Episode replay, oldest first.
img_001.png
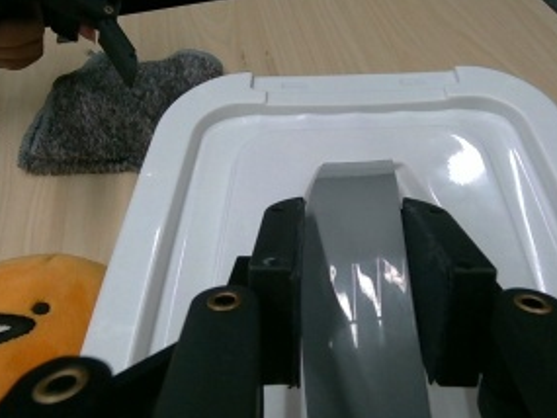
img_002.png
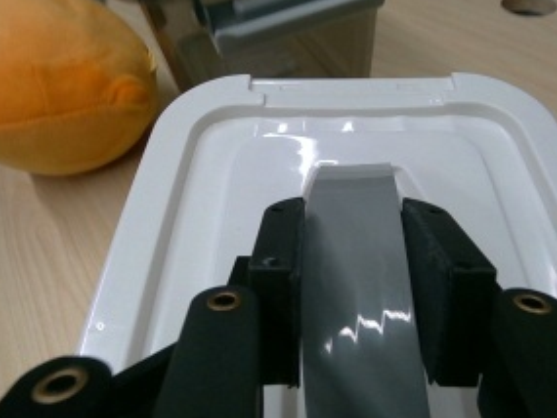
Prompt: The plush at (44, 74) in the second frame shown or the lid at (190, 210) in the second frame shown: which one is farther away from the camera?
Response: the plush

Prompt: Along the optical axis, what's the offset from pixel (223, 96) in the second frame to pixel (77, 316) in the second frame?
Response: 5.8 cm

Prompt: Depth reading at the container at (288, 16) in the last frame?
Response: 20.8 cm

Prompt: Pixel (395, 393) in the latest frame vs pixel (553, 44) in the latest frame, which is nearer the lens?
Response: pixel (395, 393) in the latest frame

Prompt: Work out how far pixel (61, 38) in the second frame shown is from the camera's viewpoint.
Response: 25.7 cm

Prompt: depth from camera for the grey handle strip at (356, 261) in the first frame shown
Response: 8.9 cm

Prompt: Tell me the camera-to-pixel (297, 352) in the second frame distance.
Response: 7.9 cm

